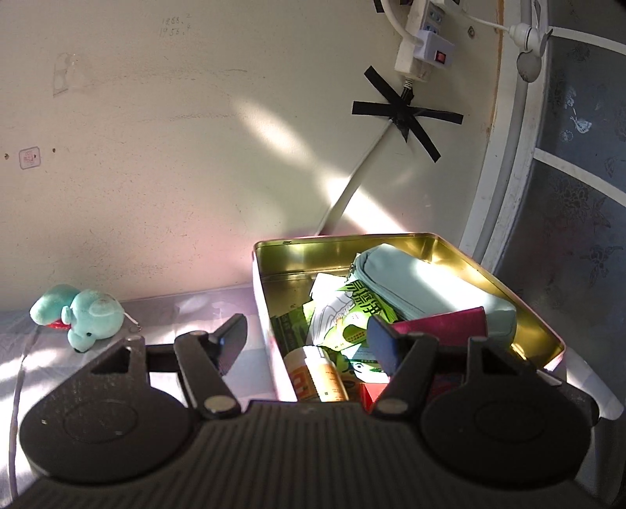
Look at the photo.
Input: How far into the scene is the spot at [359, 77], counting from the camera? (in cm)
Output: 33.1 centimeters
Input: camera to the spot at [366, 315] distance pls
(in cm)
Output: 27.6 centimeters
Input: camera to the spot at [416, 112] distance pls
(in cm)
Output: 38.6 centimeters
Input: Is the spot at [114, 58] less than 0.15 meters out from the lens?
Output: no
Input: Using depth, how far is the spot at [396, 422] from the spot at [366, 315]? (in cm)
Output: 22.6 centimeters
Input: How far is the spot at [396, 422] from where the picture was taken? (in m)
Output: 0.055 meters
